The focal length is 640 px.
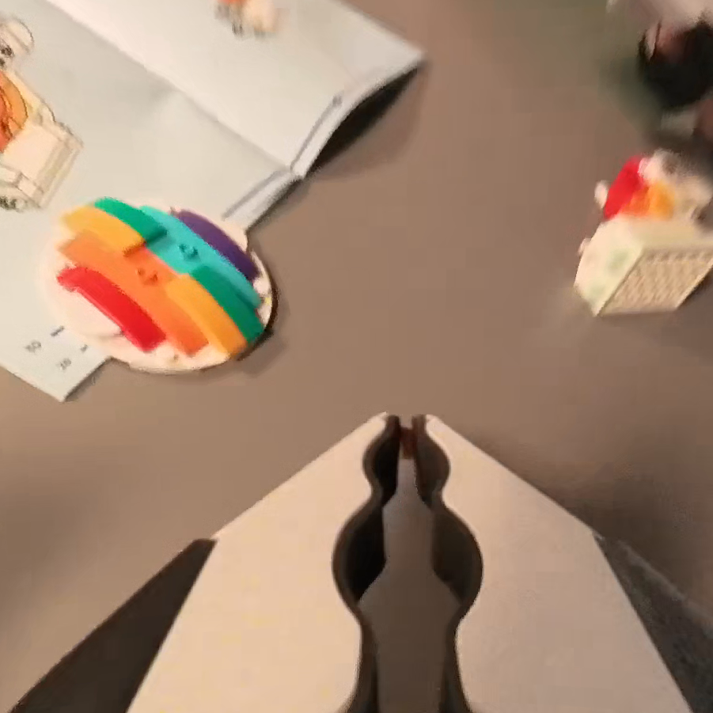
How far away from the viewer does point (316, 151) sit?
26.2cm

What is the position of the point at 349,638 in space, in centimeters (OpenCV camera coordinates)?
(-0.1, 3.6, 7.4)

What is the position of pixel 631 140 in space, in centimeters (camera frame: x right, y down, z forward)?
(14.8, -10.8, 35.6)

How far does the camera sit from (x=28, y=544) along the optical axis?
152mm

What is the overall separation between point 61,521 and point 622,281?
0.208 metres

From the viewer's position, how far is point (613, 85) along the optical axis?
0.388m

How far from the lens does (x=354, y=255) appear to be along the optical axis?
0.802ft

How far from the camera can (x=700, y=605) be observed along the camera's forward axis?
0.186 m

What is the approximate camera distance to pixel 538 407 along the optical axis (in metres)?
0.222

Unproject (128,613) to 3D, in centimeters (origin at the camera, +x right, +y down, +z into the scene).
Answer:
(-3.0, 3.4, 8.1)

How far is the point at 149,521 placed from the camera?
0.531 feet

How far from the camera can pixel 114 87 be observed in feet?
0.816

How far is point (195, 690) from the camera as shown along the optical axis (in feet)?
0.224
